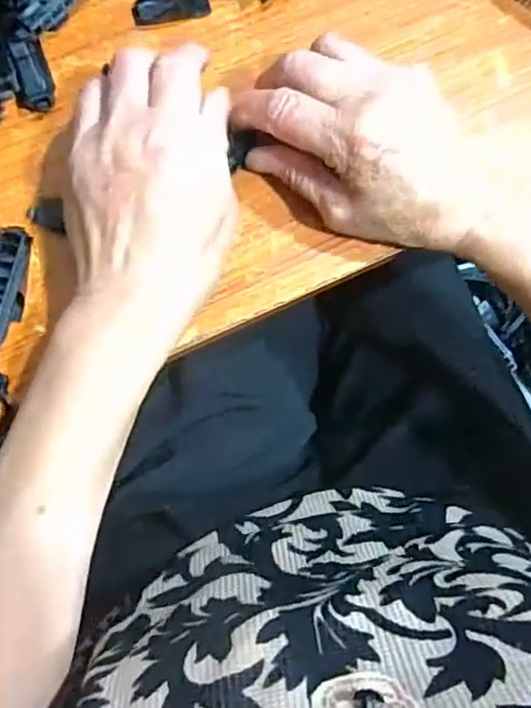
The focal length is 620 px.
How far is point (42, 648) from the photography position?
296mm

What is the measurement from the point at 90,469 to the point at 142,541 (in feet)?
0.53

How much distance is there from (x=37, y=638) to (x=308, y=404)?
0.25m

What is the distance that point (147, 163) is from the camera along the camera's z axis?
266 mm

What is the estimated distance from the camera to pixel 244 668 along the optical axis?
0.821 feet

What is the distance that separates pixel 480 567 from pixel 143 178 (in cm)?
23.6

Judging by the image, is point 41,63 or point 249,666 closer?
point 249,666

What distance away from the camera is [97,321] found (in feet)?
0.92

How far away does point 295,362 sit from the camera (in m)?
0.49

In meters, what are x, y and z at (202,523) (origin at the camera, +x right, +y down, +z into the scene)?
(-0.043, 0.115, 0.442)

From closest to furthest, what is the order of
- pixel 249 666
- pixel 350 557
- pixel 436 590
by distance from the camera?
pixel 249 666 → pixel 436 590 → pixel 350 557

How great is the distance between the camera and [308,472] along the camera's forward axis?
47.2 centimetres

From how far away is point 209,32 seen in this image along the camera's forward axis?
1.136 feet

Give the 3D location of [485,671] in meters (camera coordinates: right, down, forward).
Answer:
(0.083, 0.118, 0.240)

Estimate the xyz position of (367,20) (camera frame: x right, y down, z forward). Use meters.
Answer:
(0.061, -0.199, 0.355)

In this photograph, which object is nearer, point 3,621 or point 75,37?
point 3,621

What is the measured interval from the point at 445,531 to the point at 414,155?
20.3cm

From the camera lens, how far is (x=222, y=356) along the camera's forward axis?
1.525 ft

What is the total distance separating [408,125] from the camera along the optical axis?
291 millimetres

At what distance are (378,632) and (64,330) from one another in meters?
0.19

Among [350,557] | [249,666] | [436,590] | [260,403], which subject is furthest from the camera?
[260,403]

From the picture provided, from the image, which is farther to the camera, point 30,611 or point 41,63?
point 41,63

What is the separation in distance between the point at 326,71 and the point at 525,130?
0.456 ft
